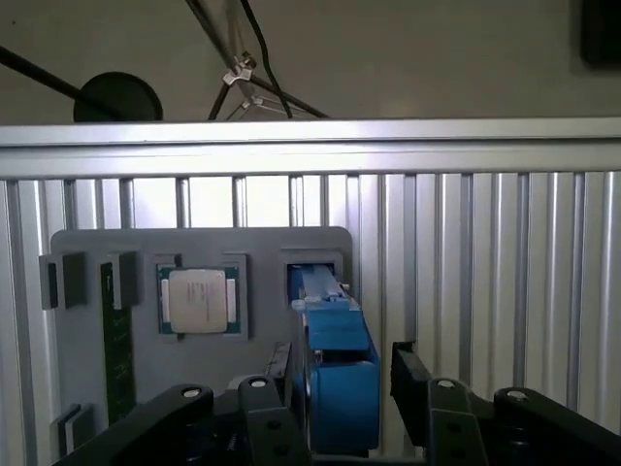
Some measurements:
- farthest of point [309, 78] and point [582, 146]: point [309, 78]
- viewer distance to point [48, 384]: 266 millimetres
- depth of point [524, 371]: 272 millimetres
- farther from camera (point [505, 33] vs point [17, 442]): point [505, 33]
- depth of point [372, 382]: 113 millimetres
